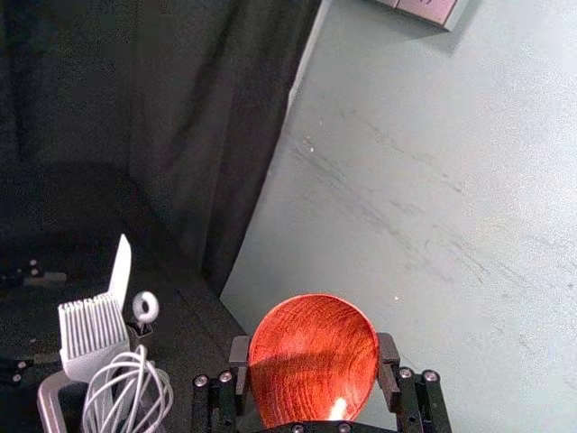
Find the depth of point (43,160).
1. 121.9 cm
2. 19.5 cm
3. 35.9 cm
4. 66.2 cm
4
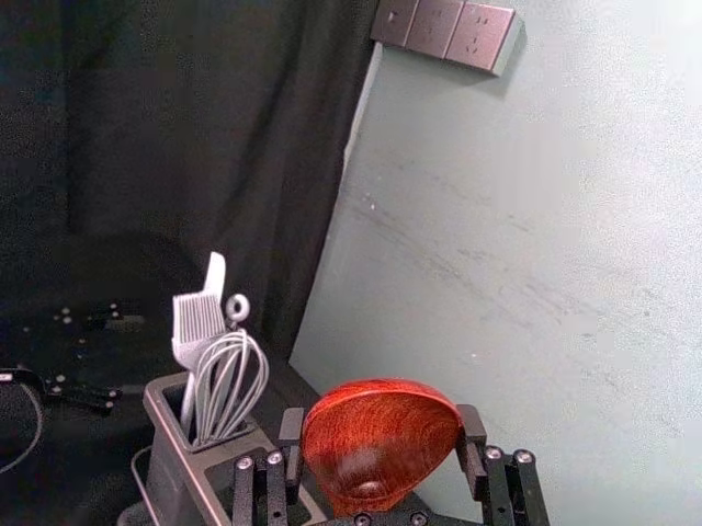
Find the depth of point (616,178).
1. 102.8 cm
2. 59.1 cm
2
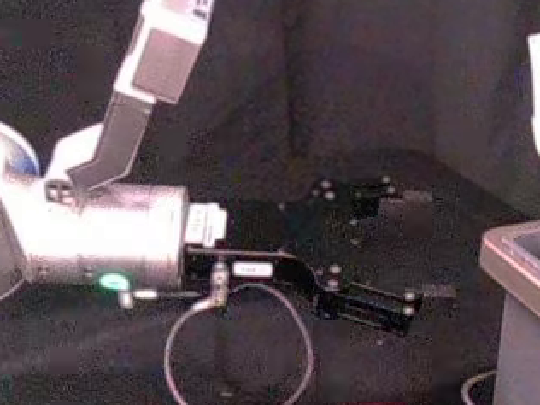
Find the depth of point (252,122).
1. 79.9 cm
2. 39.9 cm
1
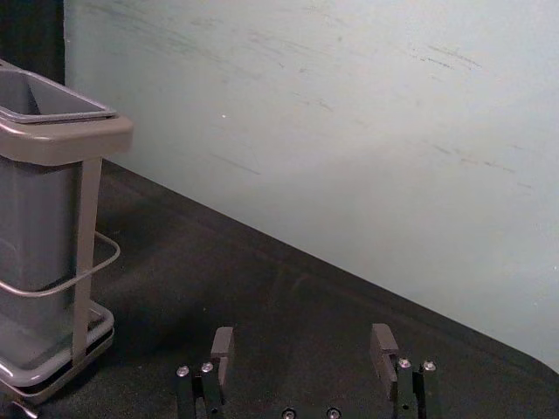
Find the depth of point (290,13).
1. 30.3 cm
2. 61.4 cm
2
